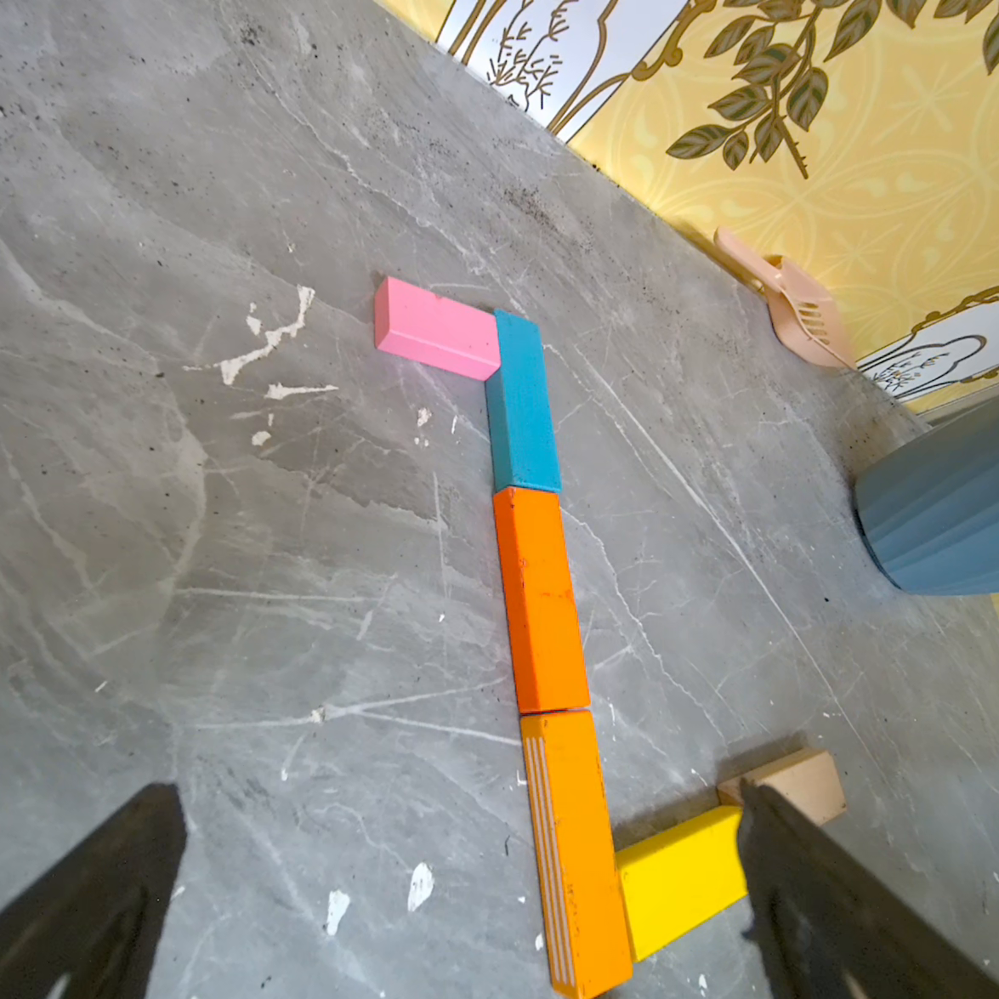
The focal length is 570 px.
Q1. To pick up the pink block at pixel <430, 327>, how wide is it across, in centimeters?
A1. about 3.1 cm

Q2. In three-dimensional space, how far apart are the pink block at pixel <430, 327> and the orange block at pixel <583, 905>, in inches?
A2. about 8.8 in

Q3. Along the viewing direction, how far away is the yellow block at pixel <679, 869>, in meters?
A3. about 0.234 m

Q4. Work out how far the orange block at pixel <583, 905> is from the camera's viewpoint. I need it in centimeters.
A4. about 20.7 cm

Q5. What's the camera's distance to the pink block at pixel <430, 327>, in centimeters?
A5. about 25.8 cm

